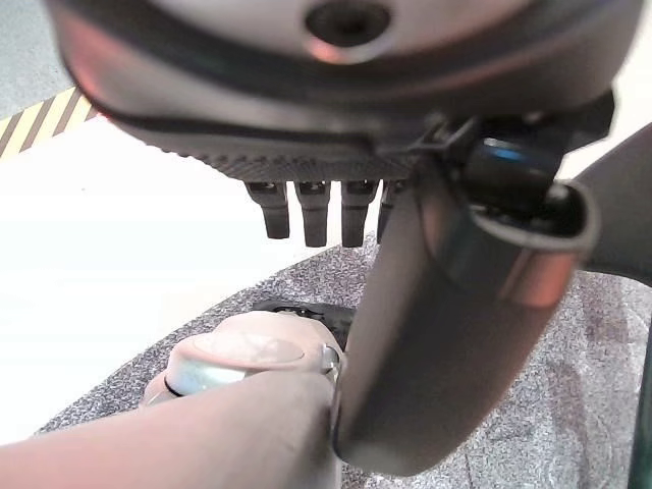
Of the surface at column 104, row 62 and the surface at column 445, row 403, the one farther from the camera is the surface at column 445, row 403.
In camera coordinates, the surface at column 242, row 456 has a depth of 93 millimetres.
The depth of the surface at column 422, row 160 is 65 millimetres.
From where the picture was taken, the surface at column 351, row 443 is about 106 millimetres away.
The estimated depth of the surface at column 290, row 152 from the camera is 69 millimetres.
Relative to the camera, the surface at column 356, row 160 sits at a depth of 70 millimetres.
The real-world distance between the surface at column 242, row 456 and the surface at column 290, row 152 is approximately 89 millimetres.
